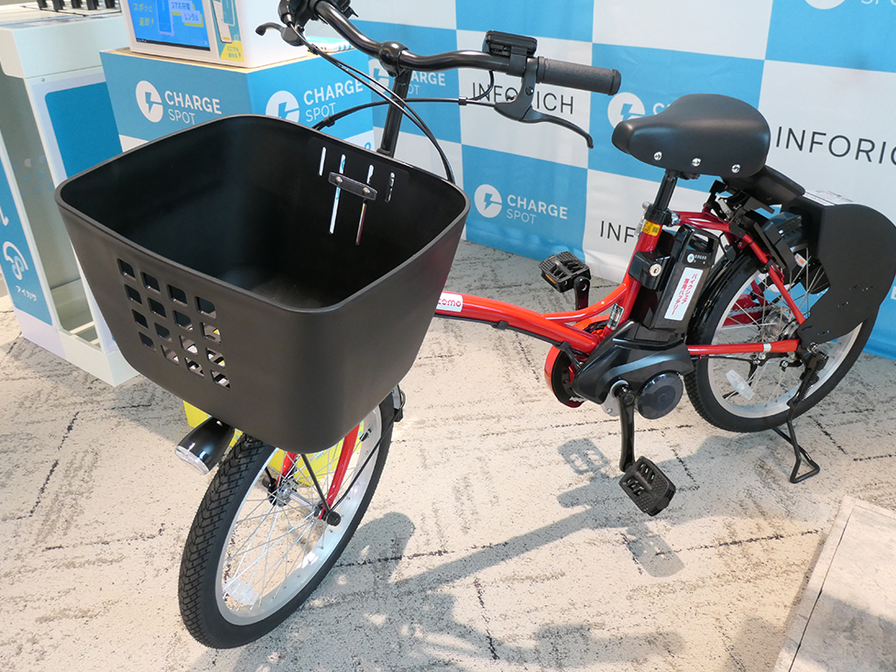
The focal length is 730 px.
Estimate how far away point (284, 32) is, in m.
1.135
